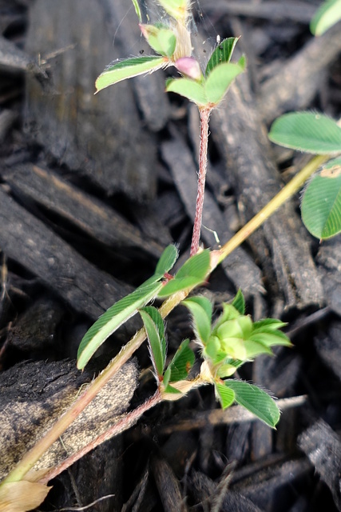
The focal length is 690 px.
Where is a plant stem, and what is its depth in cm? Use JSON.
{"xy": [201, 179], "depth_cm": 10.2}
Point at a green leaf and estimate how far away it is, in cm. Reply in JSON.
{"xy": [114, 320], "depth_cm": 9.7}
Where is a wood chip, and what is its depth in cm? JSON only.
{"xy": [258, 192], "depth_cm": 12.9}
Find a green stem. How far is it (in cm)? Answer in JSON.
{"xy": [270, 208], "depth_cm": 11.5}
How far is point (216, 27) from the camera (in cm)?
15.2
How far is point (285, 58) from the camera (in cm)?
15.5
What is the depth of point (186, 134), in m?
0.142
